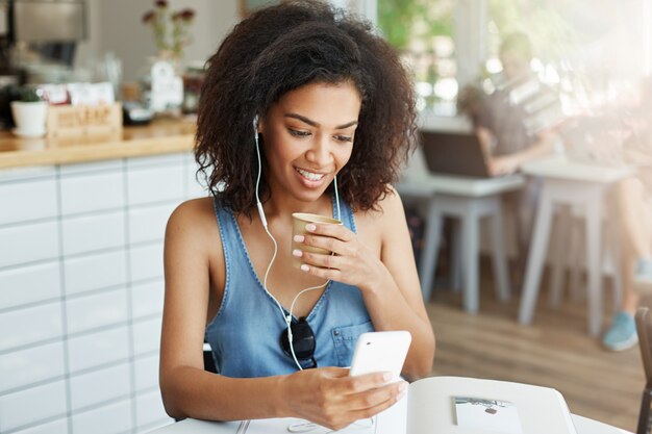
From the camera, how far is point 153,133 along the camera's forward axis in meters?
2.90

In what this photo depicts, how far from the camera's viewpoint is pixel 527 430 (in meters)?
1.18

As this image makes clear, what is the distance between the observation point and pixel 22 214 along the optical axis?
2410 mm

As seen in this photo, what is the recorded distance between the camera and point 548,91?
4.68m

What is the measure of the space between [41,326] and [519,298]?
2.86m

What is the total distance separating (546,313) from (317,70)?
3.27 metres

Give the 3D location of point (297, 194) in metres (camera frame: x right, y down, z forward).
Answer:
(-0.05, -0.04, 1.46)

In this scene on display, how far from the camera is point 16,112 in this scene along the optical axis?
107 inches

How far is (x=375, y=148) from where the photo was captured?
5.26 ft

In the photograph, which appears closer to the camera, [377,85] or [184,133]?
[377,85]

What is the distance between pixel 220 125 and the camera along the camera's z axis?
149 centimetres

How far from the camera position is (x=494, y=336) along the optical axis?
405cm

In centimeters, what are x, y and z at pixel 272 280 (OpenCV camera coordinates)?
(-9, 11, 152)

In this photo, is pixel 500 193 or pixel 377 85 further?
pixel 500 193

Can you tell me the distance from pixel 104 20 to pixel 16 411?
14.4 ft

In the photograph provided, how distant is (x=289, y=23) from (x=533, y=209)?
348cm

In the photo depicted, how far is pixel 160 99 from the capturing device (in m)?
3.36

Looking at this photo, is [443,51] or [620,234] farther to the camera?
[443,51]

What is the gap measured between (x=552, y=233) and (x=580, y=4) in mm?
1276

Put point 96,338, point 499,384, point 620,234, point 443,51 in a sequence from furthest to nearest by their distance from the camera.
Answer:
point 443,51 > point 620,234 > point 96,338 > point 499,384

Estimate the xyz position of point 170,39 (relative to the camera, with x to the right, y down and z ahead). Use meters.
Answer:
(-1.05, -1.20, 5.84)

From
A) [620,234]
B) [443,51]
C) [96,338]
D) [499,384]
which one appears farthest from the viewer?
[443,51]

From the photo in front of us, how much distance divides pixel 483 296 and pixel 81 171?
2.74 meters
